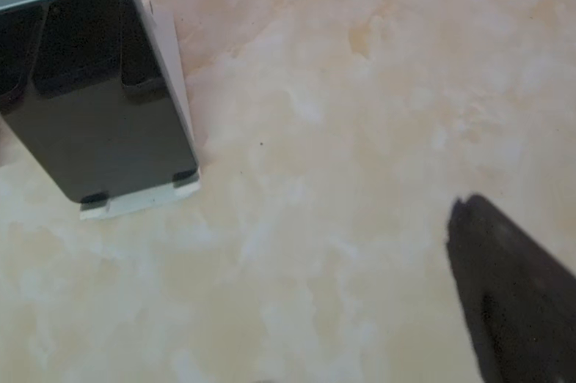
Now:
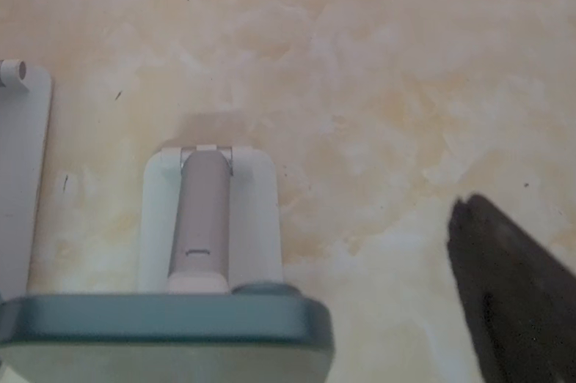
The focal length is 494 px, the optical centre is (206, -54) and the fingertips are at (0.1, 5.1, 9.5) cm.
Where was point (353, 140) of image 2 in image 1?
out of view
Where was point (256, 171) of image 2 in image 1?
[159, 20]
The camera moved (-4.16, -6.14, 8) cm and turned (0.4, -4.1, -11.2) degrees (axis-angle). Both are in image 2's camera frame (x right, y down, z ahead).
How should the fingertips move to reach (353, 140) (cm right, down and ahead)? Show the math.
In image 1: out of view, so can't triangulate
Estimated depth ≈ 25.4 cm
Right of the camera ≈ 7.6 cm
Down from the camera ≈ 9.3 cm
Offset = (right, down, depth) - fingertips = (7.6, 9.3, 25.4) - (0.1, 5.1, 9.5) = (7.5, 4.2, 15.9) cm
Is that point where the fingertips would close? no
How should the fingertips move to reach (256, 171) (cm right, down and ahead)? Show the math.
In image 1: (159, 20)
Lens distortion: small
With the camera's turn undone = (159, 20) rotated by (-0.4, 4.1, 11.2) degrees = (181, 16)
Disparity in y = 16 - 171 = -155 px
Pixels from centre = 16 - (-54) = 70 px
Depth = (focal length * move down - pixels from centre * move ahead) / disparity = (494 * (-6.14) - 70 * 8) / (-155) = (-3033.16 - 560) / (-155) = -3593.16 / (-155) = 23.2 cm
Right of the camera ≈ 2.4 cm
Down from the camera ≈ 9.9 cm
Offset = (right, down, depth) - fingertips = (2.4, 9.9, 23.2) - (0.1, 5.1, 9.5) = (2.3, 4.8, 13.7) cm
Is that point where the fingertips would close? no
